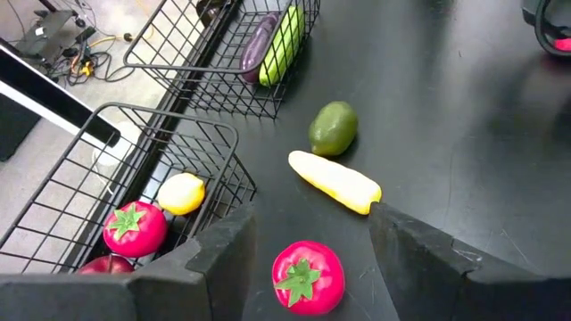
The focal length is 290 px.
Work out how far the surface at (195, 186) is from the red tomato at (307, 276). 18.8 cm
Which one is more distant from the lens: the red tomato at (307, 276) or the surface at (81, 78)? the surface at (81, 78)
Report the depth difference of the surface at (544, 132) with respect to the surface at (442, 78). -6.6 cm
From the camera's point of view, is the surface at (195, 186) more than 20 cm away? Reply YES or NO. YES
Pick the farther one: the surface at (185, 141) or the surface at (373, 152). the surface at (185, 141)
